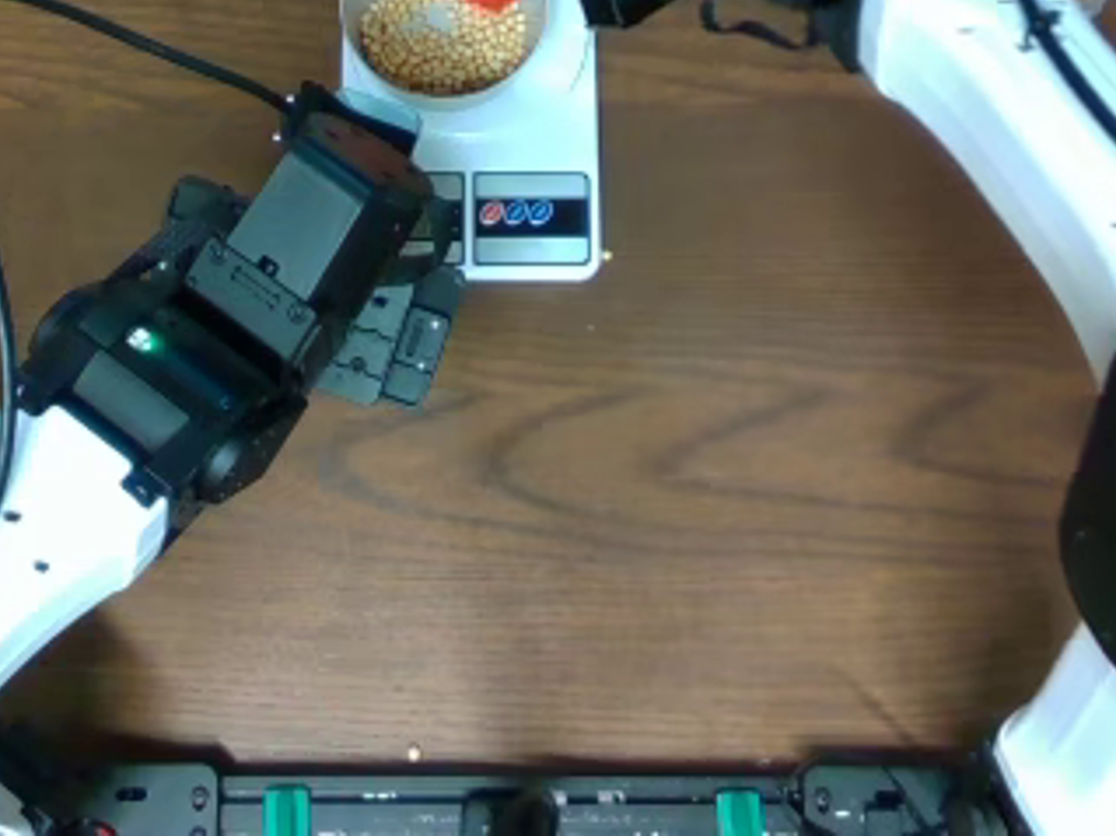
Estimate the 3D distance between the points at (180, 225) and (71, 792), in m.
0.26
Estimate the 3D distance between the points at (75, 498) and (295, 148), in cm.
14.4
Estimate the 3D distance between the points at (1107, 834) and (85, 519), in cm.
44.4
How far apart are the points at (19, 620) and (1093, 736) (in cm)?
40.1
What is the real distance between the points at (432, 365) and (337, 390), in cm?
4.5
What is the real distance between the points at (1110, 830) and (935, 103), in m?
0.31
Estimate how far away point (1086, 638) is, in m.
0.58
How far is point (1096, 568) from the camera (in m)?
0.51
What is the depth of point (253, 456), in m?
0.54
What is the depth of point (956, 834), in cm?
72.5
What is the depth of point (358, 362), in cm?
69.8
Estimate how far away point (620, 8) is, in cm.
73.8
